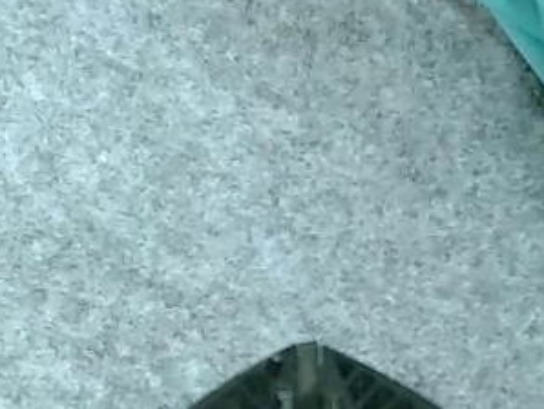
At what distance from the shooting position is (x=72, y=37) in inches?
8.50

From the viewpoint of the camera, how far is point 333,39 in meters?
0.205

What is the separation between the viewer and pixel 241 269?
22.4cm

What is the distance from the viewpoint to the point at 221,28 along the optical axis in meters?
0.209

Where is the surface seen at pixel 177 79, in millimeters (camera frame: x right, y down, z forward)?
(-24, -32, 214)

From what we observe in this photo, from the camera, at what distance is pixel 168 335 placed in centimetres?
23.3

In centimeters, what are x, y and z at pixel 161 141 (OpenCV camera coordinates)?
(-2.8, -1.6, 21.9)

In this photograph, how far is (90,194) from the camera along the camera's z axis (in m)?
0.226

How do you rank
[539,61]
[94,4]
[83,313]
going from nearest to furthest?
[539,61]
[94,4]
[83,313]

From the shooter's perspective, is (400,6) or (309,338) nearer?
(400,6)

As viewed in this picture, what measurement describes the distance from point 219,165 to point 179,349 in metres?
0.054

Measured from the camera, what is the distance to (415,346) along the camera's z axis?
0.727 ft

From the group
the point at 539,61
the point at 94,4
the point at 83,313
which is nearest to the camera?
the point at 539,61

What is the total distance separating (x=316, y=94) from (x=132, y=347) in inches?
3.48

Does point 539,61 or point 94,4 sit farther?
point 94,4

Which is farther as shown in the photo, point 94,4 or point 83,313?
point 83,313

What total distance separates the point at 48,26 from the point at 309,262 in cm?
8.9

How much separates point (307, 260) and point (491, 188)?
0.052 m

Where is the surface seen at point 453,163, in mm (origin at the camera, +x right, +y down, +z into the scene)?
(46, -11, 208)

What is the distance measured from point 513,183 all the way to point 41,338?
0.137 m

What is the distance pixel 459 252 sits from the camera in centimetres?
21.3

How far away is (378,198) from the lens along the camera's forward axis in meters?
0.213

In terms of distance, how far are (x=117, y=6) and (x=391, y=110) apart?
73 mm
